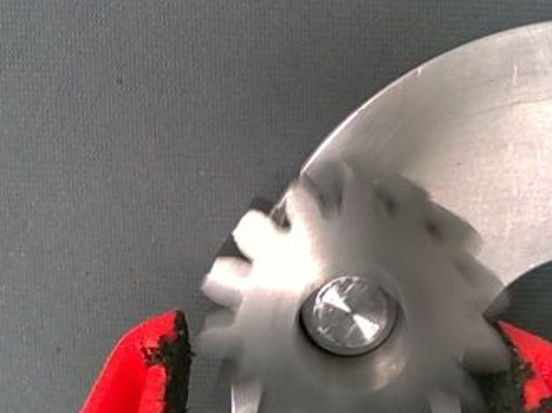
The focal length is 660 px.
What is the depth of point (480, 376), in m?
0.09
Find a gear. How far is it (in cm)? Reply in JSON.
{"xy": [358, 250], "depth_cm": 9.4}
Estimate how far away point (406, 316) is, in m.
0.09
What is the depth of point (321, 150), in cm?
11.0
